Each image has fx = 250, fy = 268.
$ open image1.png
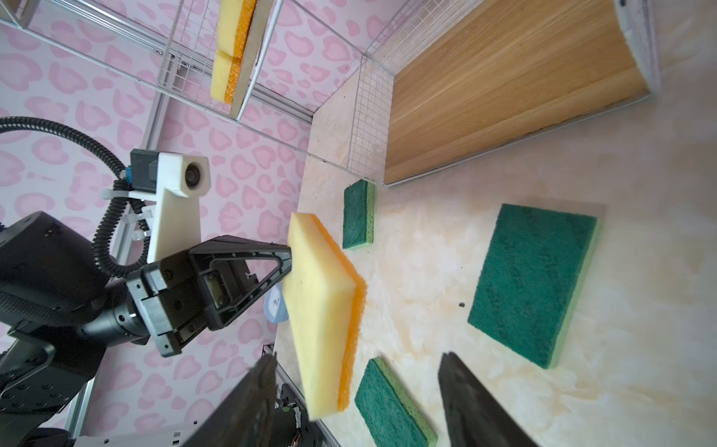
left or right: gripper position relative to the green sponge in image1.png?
Left
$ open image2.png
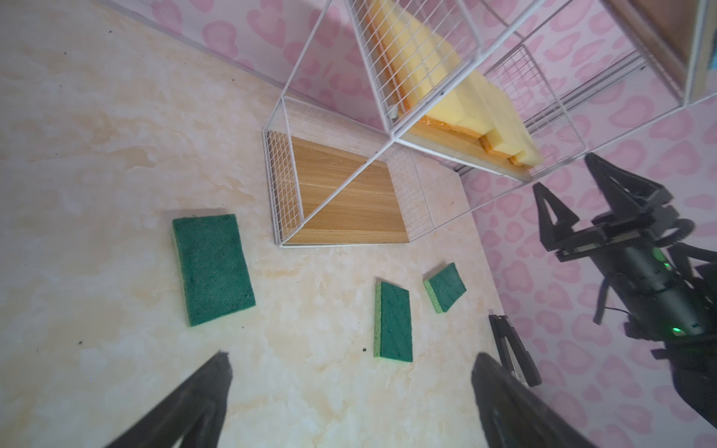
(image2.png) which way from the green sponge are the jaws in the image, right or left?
Right
